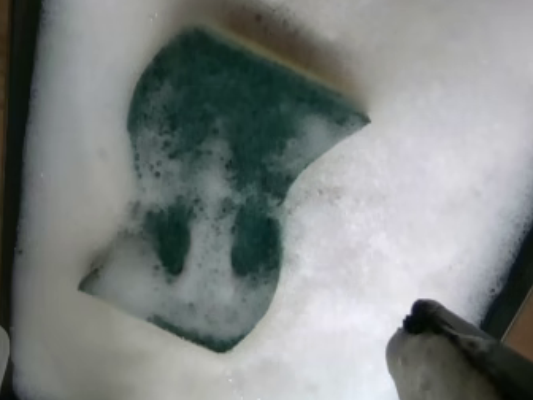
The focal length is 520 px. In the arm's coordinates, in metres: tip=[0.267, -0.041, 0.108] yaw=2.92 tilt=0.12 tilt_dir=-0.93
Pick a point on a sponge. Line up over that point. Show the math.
Sponge: pixel (226, 181)
Spot straight below the gripper: (220, 133)
Error right in the image ≈ 0.002 m
Error up in the image ≈ -0.020 m
Image right, in the arm's axes = (cos(yaw), sin(yaw)) = (cos(2.92), sin(2.92)) = (-0.976, 0.220)
Image up, in the arm's axes = (-sin(yaw), cos(yaw)) = (-0.220, -0.976)
Move = error right · image right + error up · image up = 0.002 · (-0.976, 0.220) + (-0.020) · (-0.220, -0.976) = (0.002, 0.020) m
New position = tip + move = (0.267, -0.041) + (0.002, 0.020) = (0.269, -0.021) m
Distance to move = √(0.002² + 0.020²) = 0.02010 m
Lined up already (within 0.02 m)? 0.02010 ≥ 0.02, so no
